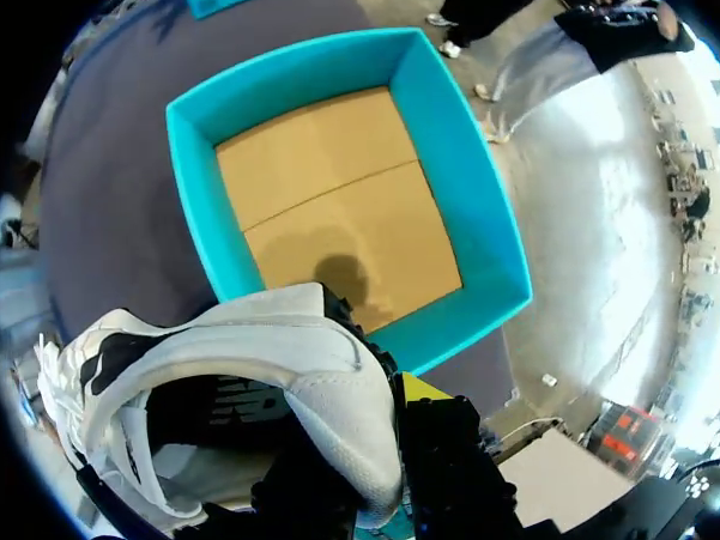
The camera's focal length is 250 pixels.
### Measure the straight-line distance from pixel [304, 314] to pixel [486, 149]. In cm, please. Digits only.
24.2

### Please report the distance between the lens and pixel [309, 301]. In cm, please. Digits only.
12.2

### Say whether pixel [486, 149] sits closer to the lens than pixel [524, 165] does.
Yep

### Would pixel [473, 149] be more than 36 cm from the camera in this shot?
Nope

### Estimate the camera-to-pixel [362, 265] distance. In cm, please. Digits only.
35.0

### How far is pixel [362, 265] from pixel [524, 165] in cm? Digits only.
153.5

